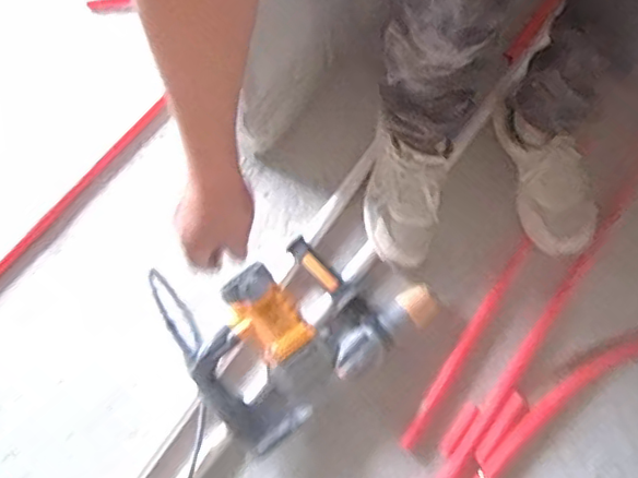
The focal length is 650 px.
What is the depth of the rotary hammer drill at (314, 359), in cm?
95.4
